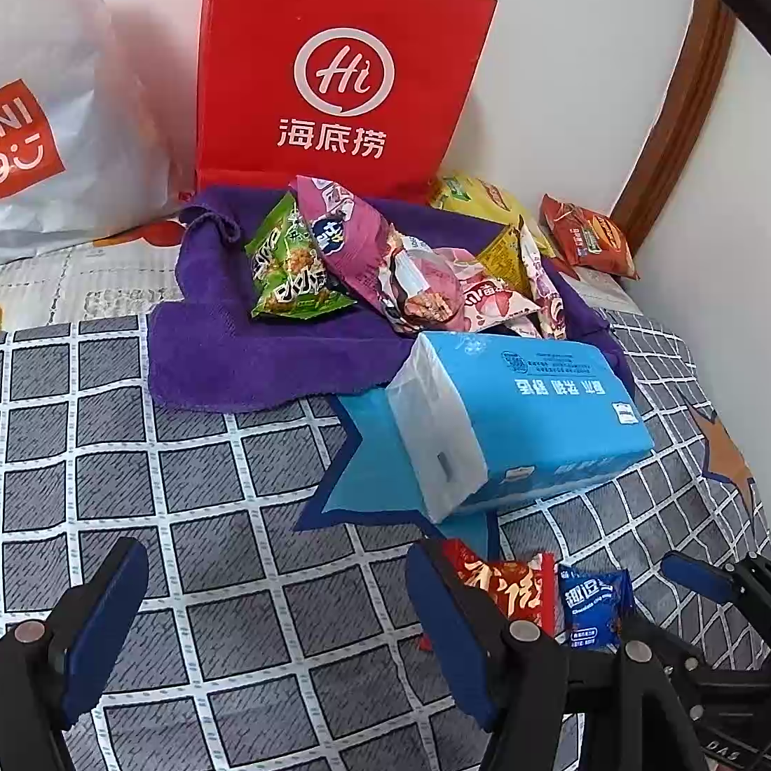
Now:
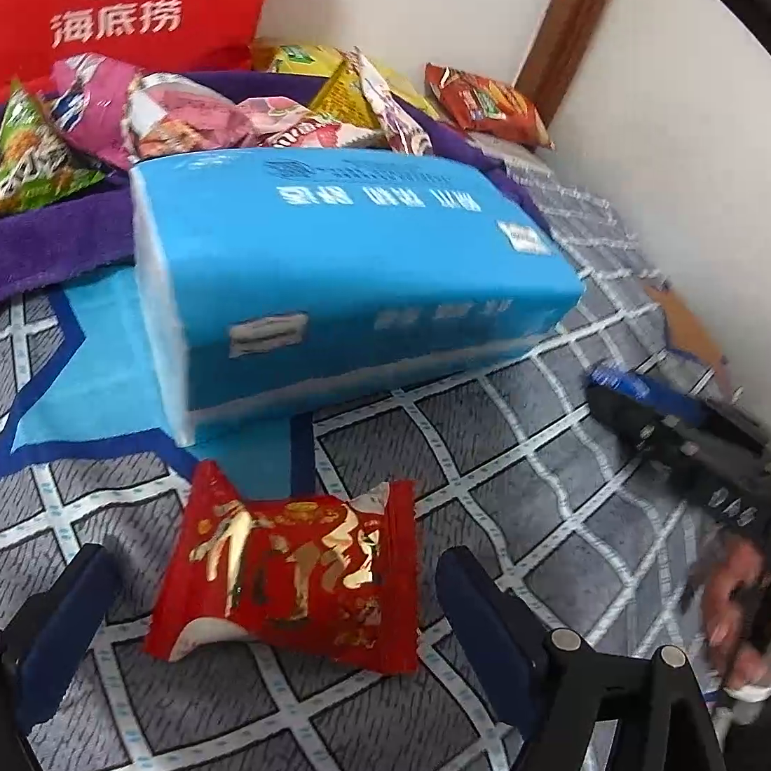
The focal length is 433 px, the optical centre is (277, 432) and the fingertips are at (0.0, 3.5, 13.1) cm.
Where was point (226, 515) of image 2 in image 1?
[475, 569]
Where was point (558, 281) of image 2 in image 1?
[640, 441]
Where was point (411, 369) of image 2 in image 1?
[552, 489]
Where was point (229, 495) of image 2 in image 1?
[473, 558]
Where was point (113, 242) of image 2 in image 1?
[385, 373]
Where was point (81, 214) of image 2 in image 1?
[374, 351]
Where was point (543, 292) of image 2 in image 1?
[631, 450]
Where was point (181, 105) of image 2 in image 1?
[429, 273]
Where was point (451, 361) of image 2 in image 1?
[571, 485]
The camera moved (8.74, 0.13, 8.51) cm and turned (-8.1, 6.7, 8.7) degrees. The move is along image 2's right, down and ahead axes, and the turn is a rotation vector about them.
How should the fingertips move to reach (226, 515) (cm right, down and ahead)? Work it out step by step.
In image 1: (475, 569)
Lens distortion: too large to triangulate
Depth by eye: about 10.7 cm
Right of the camera = (x - centre x) * depth / focal length = (226 - 277) * 10.7 / 433 = -1.3 cm
Down from the camera = (y - centre y) * depth / focal length = (515 - 432) * 10.7 / 433 = 2.1 cm
Offset = (right, down, depth) - fingertips = (-1.3, 2.1, 10.7) - (0.0, 3.5, 13.1) = (-1.3, -1.4, -2.4) cm
Between the fingers? no
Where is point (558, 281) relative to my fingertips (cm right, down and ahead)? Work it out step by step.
In image 1: (640, 441)
Lens distortion: too large to triangulate
Depth by eye: about 12.6 cm
Right of the camera: about 10.3 cm
Down from the camera: about -5.5 cm
Offset = (right, down, depth) - fingertips = (10.3, -5.5, 12.6) - (0.0, 3.5, 13.1) = (10.3, -9.0, -0.5) cm
Between the fingers? no
